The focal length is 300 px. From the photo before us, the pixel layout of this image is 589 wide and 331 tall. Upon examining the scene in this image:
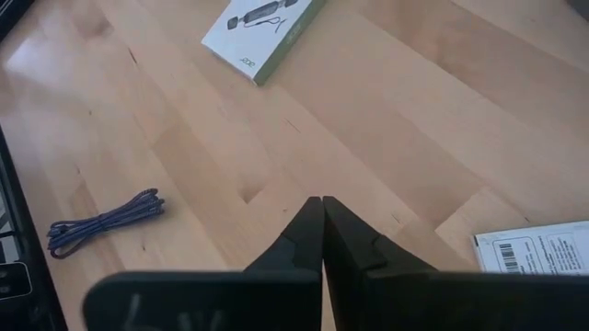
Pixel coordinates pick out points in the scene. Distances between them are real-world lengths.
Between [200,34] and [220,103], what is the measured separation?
0.316 ft

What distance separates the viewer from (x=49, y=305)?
31.4 centimetres

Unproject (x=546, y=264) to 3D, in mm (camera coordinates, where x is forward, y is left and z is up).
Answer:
(166, -142, -55)

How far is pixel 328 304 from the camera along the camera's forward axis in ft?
0.71

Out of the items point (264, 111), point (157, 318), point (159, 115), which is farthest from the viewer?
point (159, 115)

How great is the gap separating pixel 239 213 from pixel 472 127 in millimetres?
193

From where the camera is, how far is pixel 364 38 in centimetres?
25.8

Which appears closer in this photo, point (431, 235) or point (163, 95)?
point (431, 235)

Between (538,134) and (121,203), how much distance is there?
36.9 centimetres

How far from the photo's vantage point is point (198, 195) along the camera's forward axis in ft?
0.92

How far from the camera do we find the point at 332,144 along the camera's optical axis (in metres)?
0.24

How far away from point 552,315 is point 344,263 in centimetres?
4.4

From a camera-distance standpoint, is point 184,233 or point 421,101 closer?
point 421,101

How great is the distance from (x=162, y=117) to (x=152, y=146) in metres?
0.03

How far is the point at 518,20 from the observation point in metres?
0.22

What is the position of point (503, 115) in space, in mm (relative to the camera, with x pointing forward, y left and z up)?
(205, -145, 35)

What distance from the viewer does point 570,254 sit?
0.16 meters

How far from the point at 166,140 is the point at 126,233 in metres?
0.10

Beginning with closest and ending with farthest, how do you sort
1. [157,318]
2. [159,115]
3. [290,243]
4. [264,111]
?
[157,318] → [290,243] → [264,111] → [159,115]

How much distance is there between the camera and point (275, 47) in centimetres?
27.1

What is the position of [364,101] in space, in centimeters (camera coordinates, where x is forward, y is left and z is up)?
(24.4, -5.8, 5.3)

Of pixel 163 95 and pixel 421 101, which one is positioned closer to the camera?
pixel 421 101

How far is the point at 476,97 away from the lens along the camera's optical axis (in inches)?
8.44
